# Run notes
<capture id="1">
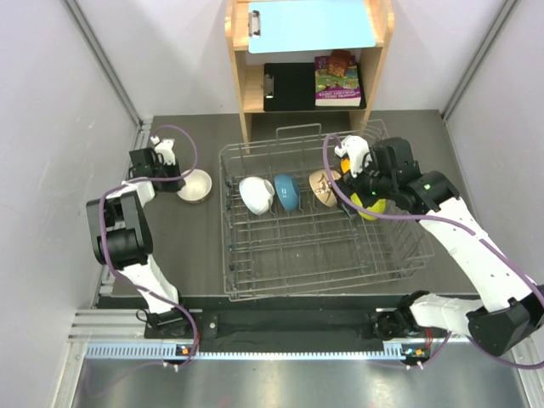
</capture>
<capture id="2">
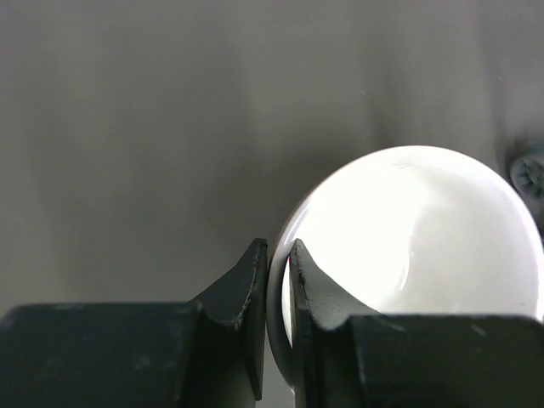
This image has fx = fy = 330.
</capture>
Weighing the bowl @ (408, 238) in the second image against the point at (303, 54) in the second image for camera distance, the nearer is the bowl @ (408, 238) in the second image.
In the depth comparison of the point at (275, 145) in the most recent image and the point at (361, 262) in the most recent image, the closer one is the point at (361, 262) in the most recent image.
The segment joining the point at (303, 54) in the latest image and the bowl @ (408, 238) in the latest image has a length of 109 mm.
